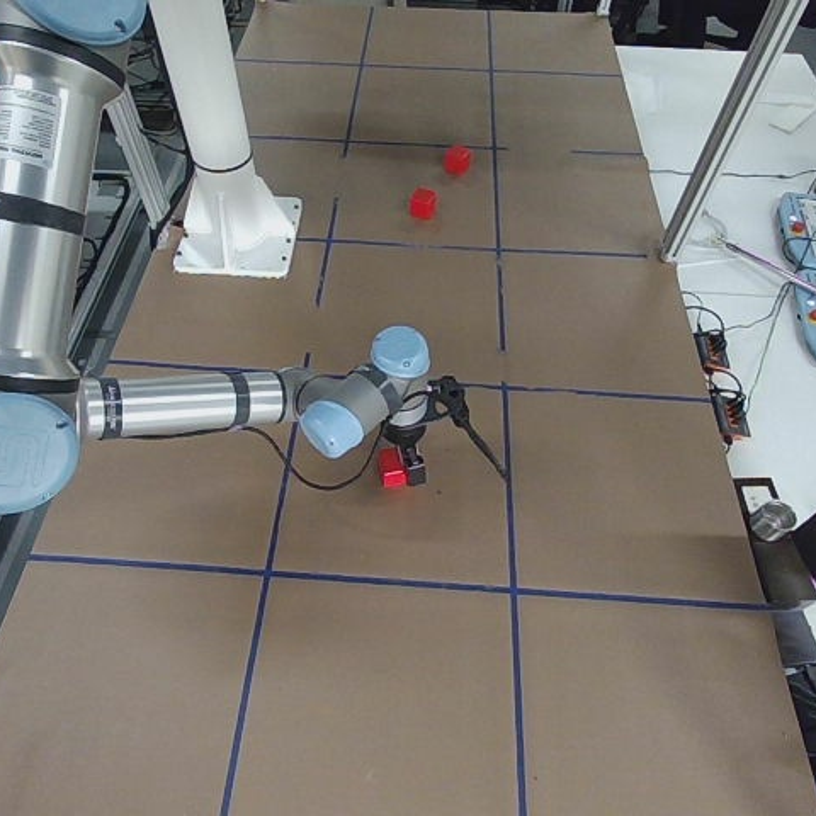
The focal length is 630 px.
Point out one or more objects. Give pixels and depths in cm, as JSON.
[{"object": "metal cup", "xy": [772, 521], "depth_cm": 108.5}, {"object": "aluminium frame post", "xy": [777, 26], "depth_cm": 101.8}, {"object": "orange connector block", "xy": [711, 342], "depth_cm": 138.7}]
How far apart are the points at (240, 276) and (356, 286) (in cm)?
26.1
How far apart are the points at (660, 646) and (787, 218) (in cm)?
126.7
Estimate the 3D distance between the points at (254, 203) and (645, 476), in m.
0.974
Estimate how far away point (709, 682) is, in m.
0.927
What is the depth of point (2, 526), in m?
1.902
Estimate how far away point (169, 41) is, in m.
1.074
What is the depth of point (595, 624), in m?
0.978
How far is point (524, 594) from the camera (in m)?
1.003
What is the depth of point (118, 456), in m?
1.149
